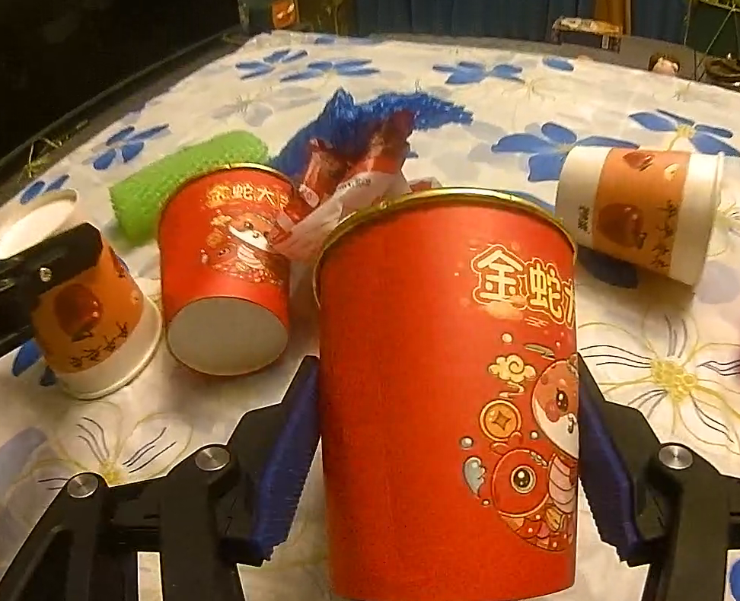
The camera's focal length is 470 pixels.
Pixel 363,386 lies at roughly 94mm from the camera.
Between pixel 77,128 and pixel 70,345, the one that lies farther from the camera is pixel 77,128.
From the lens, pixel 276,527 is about 78mm away.
